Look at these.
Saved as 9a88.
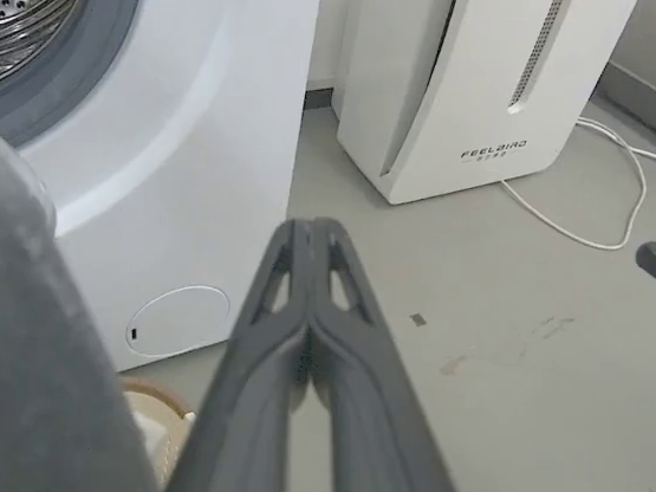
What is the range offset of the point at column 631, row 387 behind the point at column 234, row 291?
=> About 14.3 centimeters.
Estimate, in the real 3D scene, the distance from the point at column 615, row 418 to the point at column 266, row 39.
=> That's roughly 62.5 centimeters.
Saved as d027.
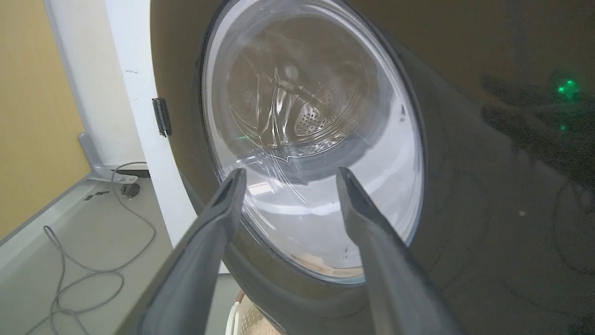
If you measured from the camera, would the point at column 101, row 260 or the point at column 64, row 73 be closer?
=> Should be the point at column 101, row 260.
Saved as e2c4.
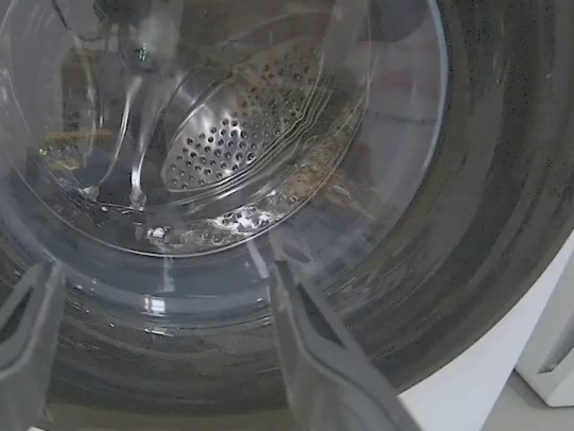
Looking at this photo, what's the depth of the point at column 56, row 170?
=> Maybe 34.5 centimeters.
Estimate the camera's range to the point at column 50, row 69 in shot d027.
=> About 72.6 centimeters.
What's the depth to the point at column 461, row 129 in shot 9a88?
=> Roughly 85.4 centimeters.
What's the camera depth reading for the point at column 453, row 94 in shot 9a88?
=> Depth: 79.6 centimeters.
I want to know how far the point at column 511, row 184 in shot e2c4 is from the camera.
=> Maybe 36.9 centimeters.
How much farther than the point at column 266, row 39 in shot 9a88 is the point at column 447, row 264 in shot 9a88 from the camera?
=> Around 45.0 centimeters deeper.
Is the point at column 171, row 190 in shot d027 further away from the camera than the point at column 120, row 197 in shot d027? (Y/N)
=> N
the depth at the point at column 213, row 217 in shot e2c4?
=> I'd say 40.7 centimeters.
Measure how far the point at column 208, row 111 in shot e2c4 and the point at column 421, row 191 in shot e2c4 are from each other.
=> Roughly 16.1 centimeters.
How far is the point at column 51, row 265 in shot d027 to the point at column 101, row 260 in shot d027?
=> Close to 14.9 centimeters.
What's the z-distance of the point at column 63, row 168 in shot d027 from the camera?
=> It's about 80.5 centimeters away.
